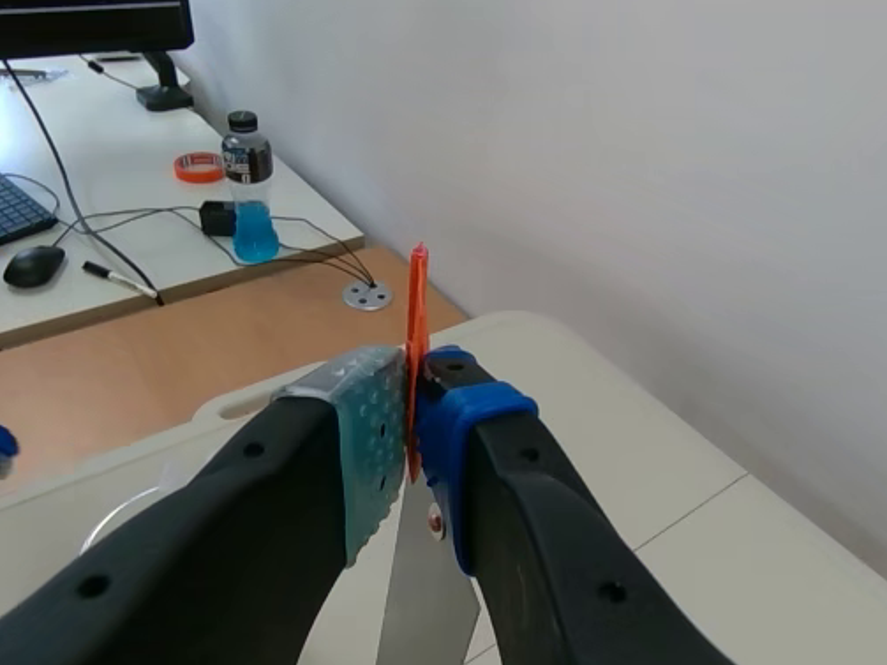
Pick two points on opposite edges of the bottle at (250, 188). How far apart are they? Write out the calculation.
True size ≈ 22.8 cm
Edge pixels: (244, 111), (256, 262)
Size in the image = √((256 − 244)² + (262 − 111)²) = 151 px
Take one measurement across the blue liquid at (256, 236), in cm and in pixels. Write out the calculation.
True size ≈ 9.2 cm
Edge pixels: (256, 201), (256, 261)
Size in the image = 261 − 201 = 60 px
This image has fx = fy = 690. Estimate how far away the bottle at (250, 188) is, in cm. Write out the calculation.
Distance = focal length × true size ÷ size in the image = 690 × 22.8 ÷ 151 = 104.2 cm
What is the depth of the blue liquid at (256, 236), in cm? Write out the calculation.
Distance = focal length × true size ÷ size in the image = 690 × 9.2 ÷ 60 = 105.8 cm
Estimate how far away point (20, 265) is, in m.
0.965
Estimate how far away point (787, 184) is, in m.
0.578
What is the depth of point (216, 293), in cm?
101.7
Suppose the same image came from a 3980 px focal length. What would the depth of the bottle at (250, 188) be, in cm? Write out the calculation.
Distance = focal length × true size ÷ size in the image = 3980 × 22.8 ÷ 151 = 601.0 cm
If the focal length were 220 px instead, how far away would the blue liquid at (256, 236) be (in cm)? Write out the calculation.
Distance = focal length × true size ÷ size in the image = 220 × 9.2 ÷ 60 = 33.7 cm
